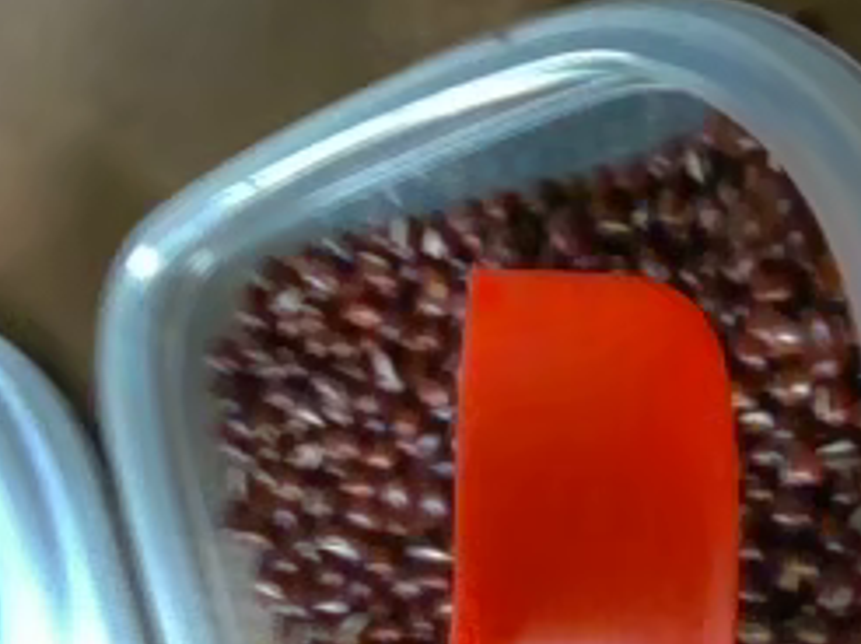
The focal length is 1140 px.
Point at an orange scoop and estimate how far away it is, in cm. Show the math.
Pixel: (593, 628)
Edge pixels: (458, 515), (738, 525)
Size in the image = sqrt((738 - 458)^2 + (525 - 515)^2) = 280 px
Real size: about 3.0 cm
Distance from the camera = focal length * real size / size in the image = 1140 * 3.0 / 280 = 12.2 cm
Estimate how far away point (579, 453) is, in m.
0.118
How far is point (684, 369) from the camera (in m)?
0.121
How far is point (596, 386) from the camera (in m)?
0.120
